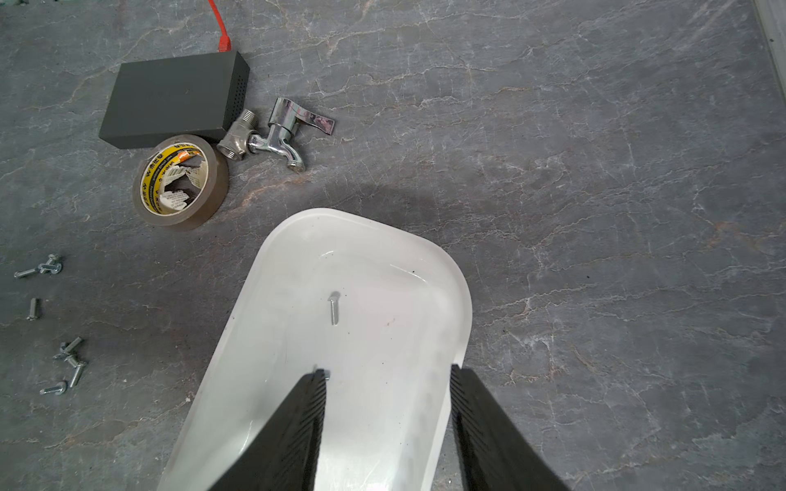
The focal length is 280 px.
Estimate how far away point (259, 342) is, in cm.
23.0
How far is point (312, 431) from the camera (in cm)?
8.9
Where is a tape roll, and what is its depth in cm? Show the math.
Location: (181, 147)
Opposite edges: (147, 221), (213, 149)
Size in the image = √((213 − 147)² + (221 − 149)²) = 98 px
Physical size ≈ 9.8 cm
Depth = focal length × physical size ÷ size in the image = 280 × 9.8 ÷ 98 = 28.0 cm
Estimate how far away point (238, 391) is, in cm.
21.8
